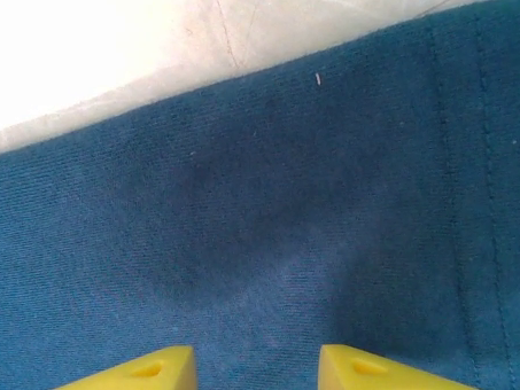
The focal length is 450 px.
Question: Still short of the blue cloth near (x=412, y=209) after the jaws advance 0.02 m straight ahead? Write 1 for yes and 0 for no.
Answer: 0

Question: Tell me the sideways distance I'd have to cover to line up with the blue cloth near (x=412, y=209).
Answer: From here, 3.0 cm to the right.

